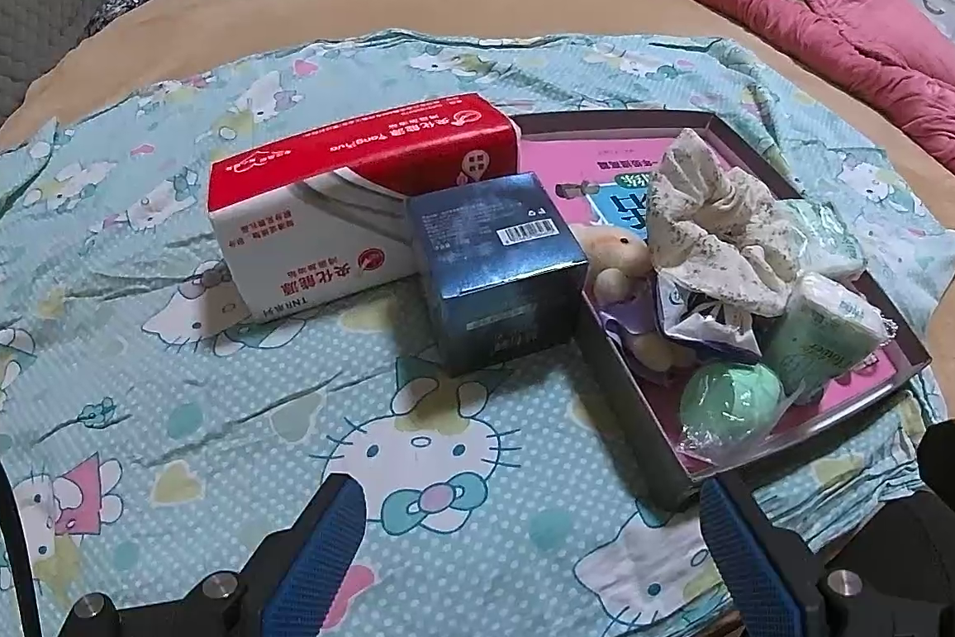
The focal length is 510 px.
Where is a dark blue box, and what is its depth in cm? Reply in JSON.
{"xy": [501, 267], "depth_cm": 23.2}
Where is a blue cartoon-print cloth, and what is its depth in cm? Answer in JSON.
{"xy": [158, 430], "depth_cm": 21.6}
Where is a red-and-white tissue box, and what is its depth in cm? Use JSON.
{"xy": [309, 225], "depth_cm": 24.3}
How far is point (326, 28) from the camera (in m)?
0.55
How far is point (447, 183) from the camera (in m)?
0.27
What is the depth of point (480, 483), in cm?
23.2
